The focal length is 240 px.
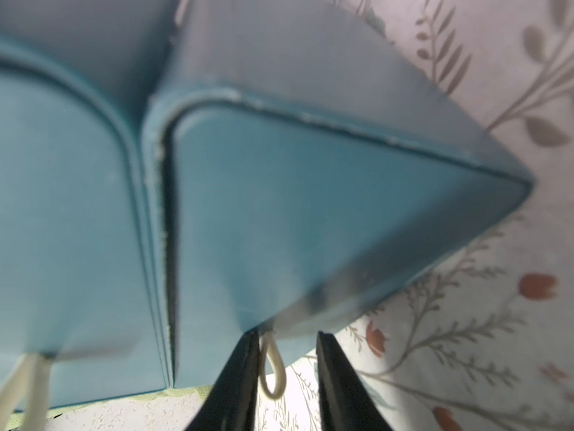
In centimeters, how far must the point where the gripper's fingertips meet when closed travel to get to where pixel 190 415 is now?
69.4

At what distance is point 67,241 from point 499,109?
101 mm

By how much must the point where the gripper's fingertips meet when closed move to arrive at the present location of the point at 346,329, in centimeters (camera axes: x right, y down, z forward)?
(2.8, 0.2, 2.1)

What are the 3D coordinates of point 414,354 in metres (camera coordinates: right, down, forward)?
(0.043, 0.044, 0.082)

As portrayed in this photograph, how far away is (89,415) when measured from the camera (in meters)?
0.536

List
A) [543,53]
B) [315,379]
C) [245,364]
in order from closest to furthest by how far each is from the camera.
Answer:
[543,53], [245,364], [315,379]

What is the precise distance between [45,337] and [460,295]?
0.379 feet

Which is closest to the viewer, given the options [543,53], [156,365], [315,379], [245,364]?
[543,53]

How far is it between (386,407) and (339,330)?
31 mm

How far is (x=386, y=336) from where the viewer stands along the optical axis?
94 millimetres

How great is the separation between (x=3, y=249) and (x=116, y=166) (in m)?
0.027

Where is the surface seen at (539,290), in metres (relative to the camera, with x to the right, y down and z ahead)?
(0.056, 0.015, 0.054)

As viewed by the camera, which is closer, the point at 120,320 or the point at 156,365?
the point at 120,320

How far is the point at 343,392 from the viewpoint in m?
0.066

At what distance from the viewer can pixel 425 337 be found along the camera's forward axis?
79mm

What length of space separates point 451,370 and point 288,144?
0.079m

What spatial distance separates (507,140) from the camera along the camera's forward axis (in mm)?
61

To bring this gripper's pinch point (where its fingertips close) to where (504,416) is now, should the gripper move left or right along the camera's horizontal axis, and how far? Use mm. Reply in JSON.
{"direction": "right", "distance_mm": 51}

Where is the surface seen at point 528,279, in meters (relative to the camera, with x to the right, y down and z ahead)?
(0.056, 0.014, 0.056)

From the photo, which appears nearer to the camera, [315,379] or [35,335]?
[35,335]

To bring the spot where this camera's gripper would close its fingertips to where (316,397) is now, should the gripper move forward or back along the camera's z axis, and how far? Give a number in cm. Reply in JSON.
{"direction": "forward", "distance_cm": 4.2}

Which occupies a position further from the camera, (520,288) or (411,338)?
(411,338)

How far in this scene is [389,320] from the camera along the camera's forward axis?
93mm

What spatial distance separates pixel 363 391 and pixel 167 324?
5.9 centimetres

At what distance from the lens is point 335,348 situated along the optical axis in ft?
0.275

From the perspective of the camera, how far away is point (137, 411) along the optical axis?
56.9 cm

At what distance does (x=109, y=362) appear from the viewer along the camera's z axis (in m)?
0.090
